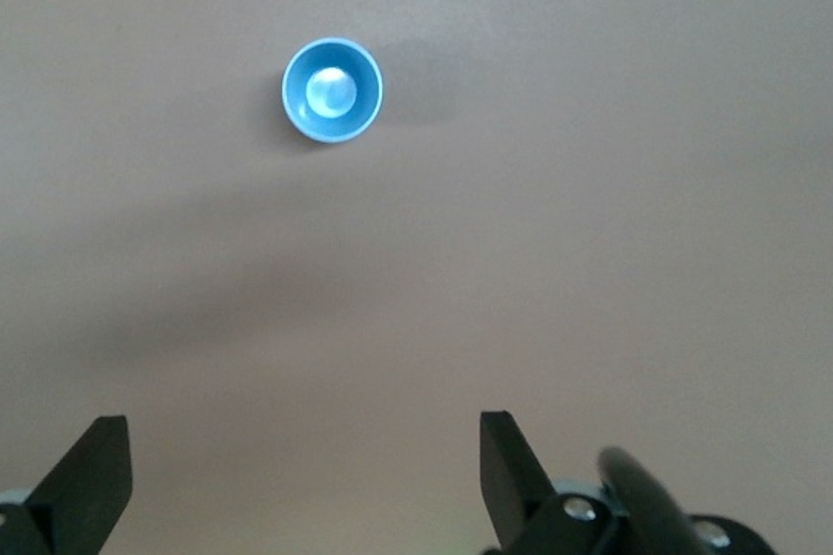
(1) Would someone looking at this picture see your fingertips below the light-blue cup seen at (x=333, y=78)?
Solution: Yes.
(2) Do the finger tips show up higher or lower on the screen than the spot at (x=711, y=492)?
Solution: In the picture, the finger tips appear higher than the spot at (x=711, y=492).
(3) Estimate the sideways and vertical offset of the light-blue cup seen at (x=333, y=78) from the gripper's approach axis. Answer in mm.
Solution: Aligning the claw with the light-blue cup seen at (x=333, y=78) in gripper coordinates takes 3 millimeters to the right and 129 millimeters up.
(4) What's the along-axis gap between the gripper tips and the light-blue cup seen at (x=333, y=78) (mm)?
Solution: The remaining forward travel before the fingers are even with the light-blue cup seen at (x=333, y=78) is 406 millimeters.
